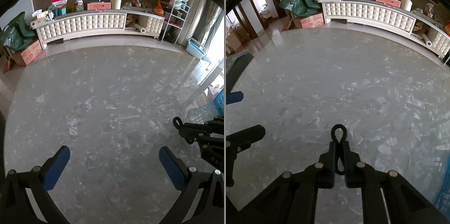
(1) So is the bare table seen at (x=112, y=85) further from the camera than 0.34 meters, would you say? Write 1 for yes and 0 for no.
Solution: 0
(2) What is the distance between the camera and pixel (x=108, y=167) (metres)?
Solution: 0.135 meters
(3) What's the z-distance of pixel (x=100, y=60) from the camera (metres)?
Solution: 0.237 meters
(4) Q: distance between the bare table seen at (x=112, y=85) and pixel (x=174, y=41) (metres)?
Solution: 1.799 meters
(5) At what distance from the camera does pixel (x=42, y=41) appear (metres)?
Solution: 0.855 meters
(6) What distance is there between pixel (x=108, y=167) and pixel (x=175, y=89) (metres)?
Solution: 0.214 meters
